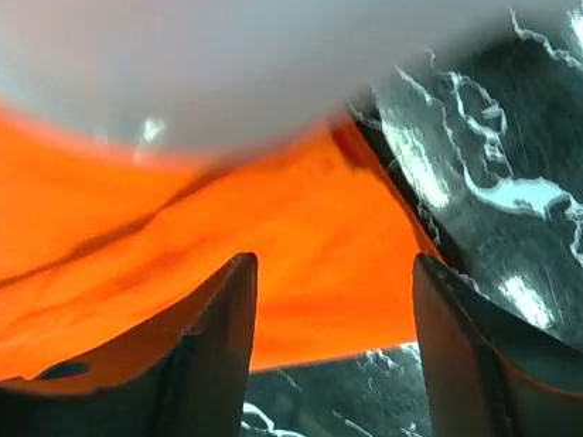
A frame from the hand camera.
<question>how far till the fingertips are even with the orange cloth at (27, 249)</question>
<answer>Roughly 7.5 cm.</answer>
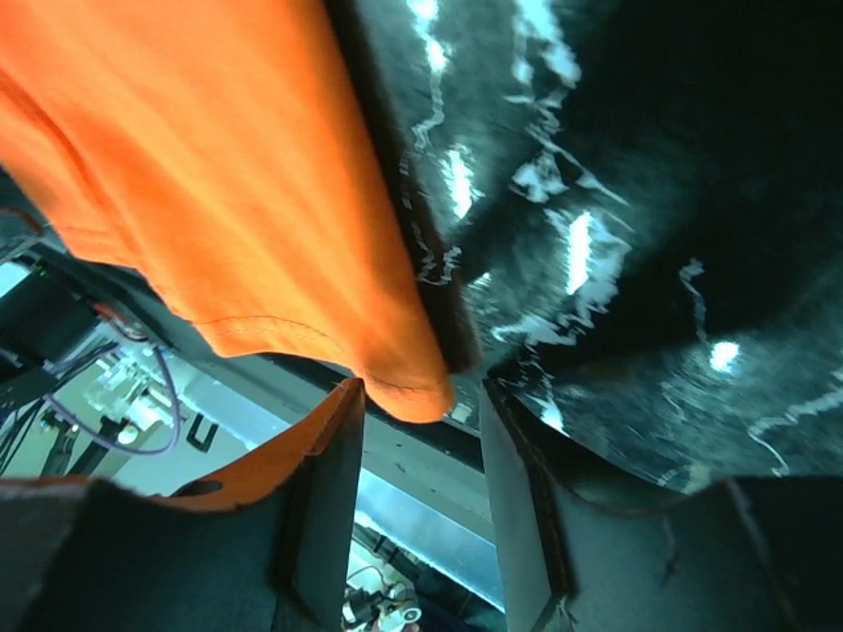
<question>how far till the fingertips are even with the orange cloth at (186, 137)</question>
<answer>Roughly 2.9 cm.</answer>
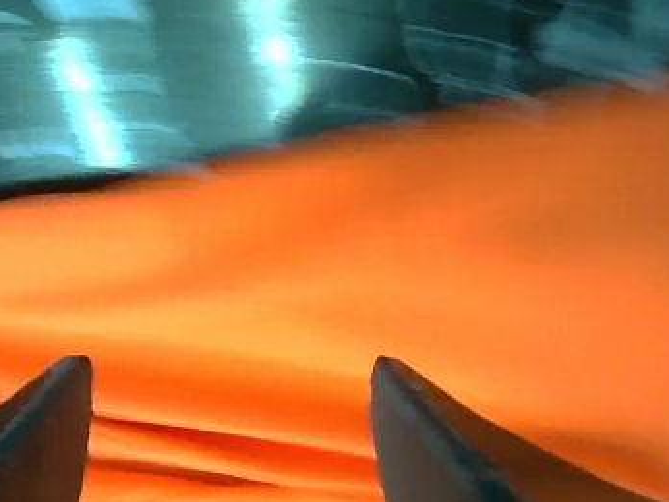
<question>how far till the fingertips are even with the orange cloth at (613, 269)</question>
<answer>Roughly 2.2 cm.</answer>
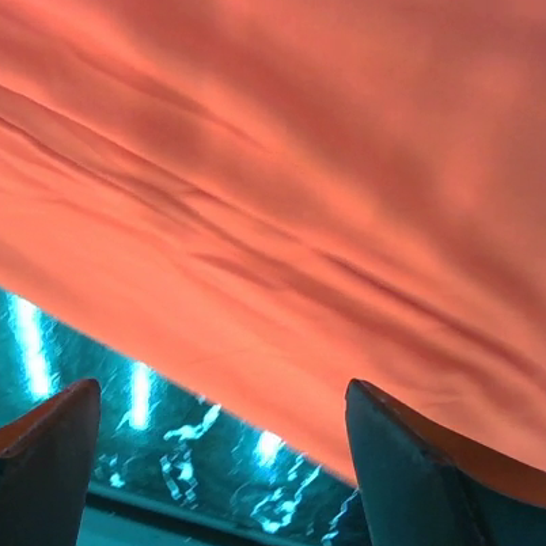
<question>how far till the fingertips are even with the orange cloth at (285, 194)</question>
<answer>Roughly 7.2 cm.</answer>
